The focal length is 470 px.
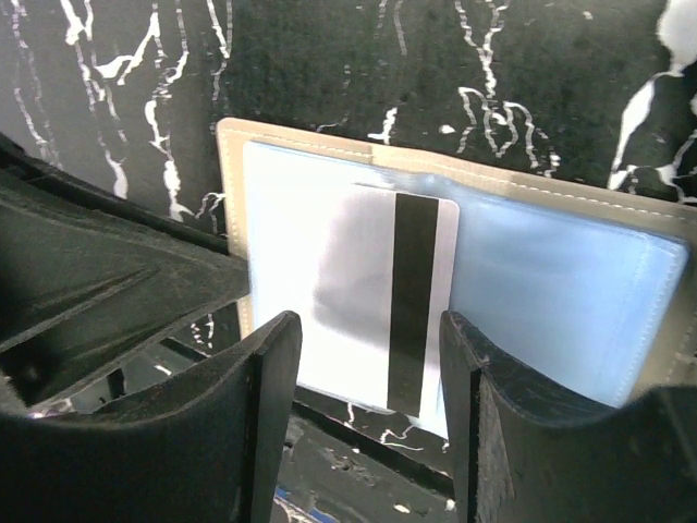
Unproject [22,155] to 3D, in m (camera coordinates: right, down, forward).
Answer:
(-0.103, -0.034, 0.158)

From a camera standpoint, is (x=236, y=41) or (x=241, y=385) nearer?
(x=241, y=385)

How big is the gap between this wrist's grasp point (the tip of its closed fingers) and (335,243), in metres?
0.029

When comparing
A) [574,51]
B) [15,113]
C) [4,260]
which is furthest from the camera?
[15,113]

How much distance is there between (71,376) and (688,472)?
0.168 m

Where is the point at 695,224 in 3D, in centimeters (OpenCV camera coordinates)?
(8.8, -0.9, 11.1)

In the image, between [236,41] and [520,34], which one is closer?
[520,34]

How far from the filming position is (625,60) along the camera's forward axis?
106mm

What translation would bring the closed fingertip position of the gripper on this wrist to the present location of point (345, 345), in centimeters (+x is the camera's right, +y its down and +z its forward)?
(-0.7, 1.2, 2.6)

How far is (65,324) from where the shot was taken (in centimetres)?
15.4

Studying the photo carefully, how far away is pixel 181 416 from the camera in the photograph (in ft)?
0.228

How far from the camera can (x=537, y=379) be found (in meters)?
0.085

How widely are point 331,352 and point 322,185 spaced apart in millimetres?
64

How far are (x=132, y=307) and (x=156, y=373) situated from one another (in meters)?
0.136

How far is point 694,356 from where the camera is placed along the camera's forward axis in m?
0.124

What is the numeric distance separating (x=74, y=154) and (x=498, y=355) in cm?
21.5

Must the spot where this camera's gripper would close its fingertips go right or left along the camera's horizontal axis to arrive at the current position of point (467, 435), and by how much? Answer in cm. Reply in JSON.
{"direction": "right", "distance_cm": 1.8}

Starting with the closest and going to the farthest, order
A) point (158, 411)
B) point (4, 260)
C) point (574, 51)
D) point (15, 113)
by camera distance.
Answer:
point (158, 411)
point (574, 51)
point (4, 260)
point (15, 113)

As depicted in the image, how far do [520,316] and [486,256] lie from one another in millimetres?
21

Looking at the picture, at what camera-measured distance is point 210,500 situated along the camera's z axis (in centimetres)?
7.4

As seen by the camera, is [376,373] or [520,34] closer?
[520,34]

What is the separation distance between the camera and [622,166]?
11.5 centimetres

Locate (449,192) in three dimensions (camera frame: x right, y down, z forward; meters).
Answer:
(0.030, -0.020, 0.138)

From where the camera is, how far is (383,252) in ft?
0.497

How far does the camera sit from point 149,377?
0.288 metres

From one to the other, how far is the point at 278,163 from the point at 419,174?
5.0cm

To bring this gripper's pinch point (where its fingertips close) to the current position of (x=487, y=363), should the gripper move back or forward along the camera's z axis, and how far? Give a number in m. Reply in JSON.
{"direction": "back", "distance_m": 0.055}
